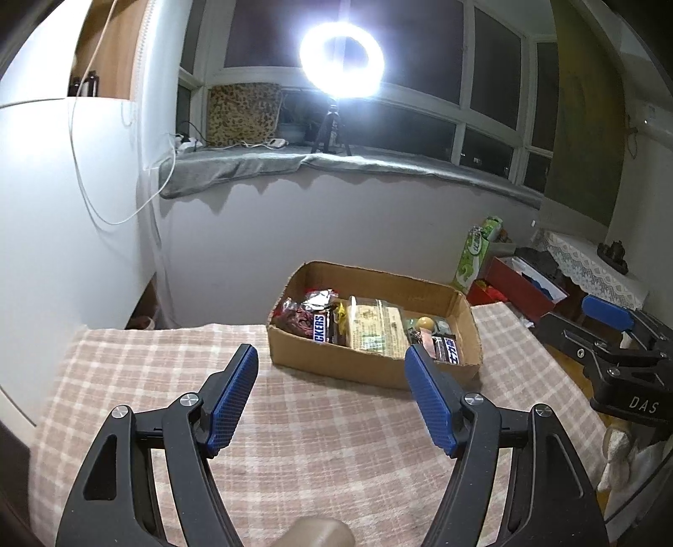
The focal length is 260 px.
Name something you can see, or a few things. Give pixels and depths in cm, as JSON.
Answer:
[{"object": "large yellow-green cracker pack", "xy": [372, 326], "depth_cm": 32.3}, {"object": "shallow cardboard box", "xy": [337, 365], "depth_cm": 28.1}, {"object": "checked tablecloth", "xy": [320, 446], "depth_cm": 22.2}]

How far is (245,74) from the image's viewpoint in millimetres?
955

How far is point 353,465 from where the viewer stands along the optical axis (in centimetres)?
20.6

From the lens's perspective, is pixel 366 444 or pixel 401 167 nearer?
pixel 366 444

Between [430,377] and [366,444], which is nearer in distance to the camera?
[430,377]

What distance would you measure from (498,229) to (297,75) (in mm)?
1204

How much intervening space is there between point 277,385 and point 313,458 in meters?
0.099

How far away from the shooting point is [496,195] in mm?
828

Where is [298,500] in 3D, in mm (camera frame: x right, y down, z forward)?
(-30, 198, 168)

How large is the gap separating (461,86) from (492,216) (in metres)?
1.122

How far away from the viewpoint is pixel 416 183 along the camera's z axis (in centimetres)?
74.1

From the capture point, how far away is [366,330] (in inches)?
12.55

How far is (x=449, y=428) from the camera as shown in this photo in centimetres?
6.2

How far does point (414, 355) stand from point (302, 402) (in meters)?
0.210

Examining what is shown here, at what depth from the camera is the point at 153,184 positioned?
544 mm

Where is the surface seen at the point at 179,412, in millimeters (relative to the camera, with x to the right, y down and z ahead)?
(-48, 42, 64)

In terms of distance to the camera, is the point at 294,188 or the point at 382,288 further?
the point at 294,188

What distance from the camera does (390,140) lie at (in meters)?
1.362
